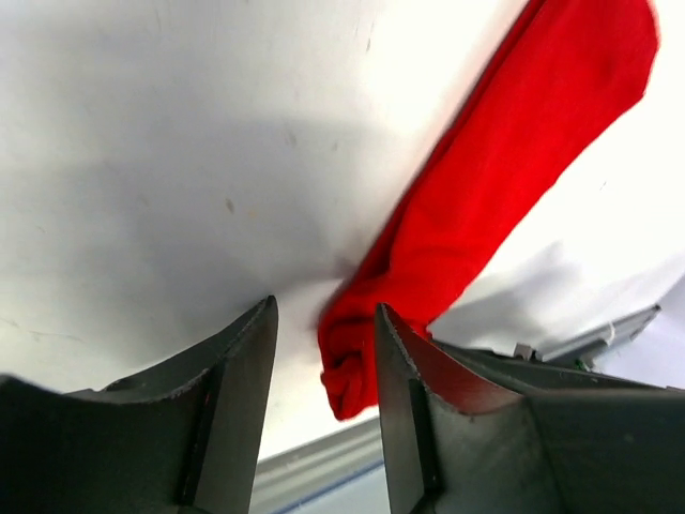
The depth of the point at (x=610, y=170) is 235 millimetres.
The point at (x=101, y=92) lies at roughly 83 millimetres from the camera.
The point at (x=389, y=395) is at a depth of 103 millimetres.
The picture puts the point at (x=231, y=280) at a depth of 135 millimetres.
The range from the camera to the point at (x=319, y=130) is 116 millimetres.
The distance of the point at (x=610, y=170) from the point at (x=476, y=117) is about 142 millimetres.
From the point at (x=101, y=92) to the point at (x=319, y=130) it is 54 millimetres.
